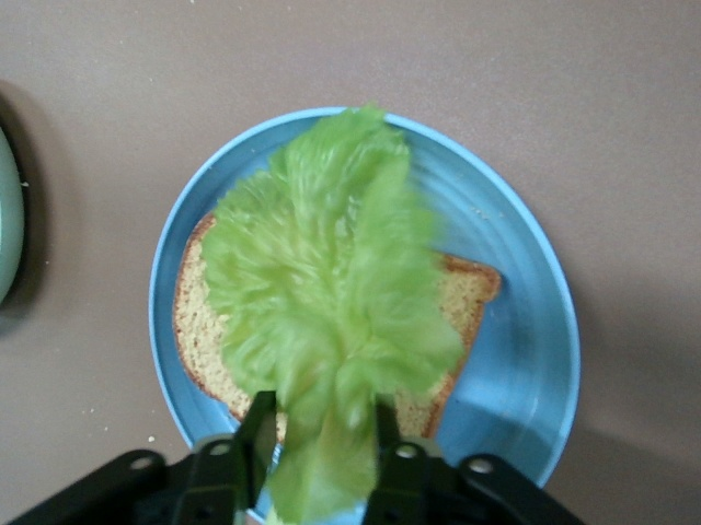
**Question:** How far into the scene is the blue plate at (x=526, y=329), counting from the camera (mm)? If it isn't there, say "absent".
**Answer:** 163 mm.

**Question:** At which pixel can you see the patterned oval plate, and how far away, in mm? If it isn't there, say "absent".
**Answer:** absent

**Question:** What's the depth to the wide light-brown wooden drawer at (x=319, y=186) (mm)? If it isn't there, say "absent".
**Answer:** absent

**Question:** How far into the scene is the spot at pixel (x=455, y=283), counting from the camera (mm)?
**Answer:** 164 mm.

